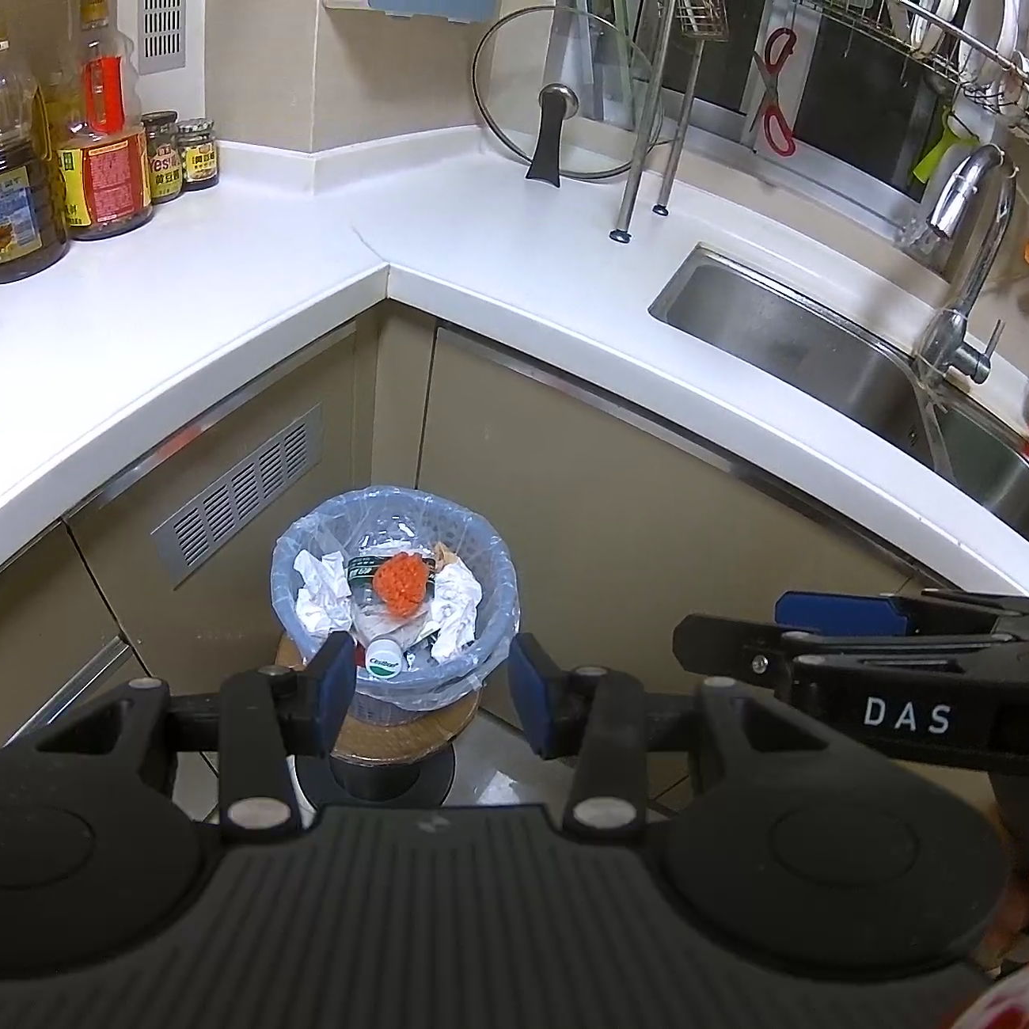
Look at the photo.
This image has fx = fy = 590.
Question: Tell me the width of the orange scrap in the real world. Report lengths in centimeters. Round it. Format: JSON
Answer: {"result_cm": 5}

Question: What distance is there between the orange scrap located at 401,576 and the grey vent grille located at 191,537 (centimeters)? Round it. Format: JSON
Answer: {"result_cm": 20}

